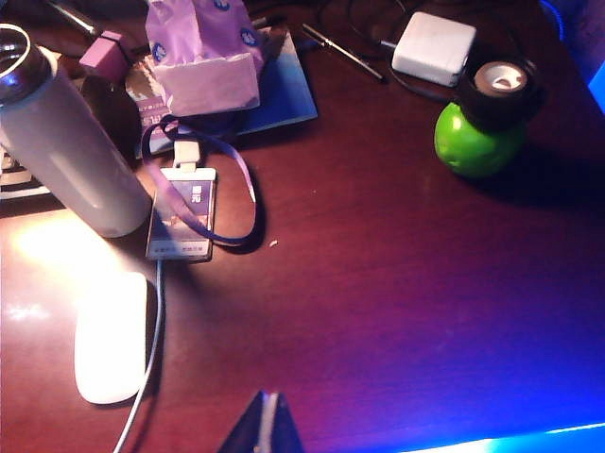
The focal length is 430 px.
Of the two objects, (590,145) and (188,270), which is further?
(590,145)

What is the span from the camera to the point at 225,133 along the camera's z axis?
0.471m

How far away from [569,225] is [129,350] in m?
0.420

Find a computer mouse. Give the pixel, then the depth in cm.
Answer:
[110, 337], 36.8 cm

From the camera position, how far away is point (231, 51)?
0.442 metres

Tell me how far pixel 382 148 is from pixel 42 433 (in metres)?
0.408

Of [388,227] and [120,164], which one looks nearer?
[120,164]

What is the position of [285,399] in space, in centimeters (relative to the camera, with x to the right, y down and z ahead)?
(-2.0, 14.1, 35.3)

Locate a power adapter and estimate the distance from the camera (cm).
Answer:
(432, 47), 49.4 cm

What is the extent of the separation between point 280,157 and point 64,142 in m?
0.215

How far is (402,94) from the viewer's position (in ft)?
1.650

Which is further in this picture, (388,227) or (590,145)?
(590,145)

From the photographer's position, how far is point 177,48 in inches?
16.68

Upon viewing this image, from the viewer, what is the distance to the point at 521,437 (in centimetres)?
32.8

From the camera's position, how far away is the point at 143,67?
1.712 feet

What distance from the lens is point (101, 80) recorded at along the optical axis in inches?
18.63

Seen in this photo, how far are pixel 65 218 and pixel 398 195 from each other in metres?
0.342

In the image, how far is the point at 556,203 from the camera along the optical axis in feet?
1.401

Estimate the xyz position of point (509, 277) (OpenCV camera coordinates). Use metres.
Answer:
(0.181, 0.046, 0.393)
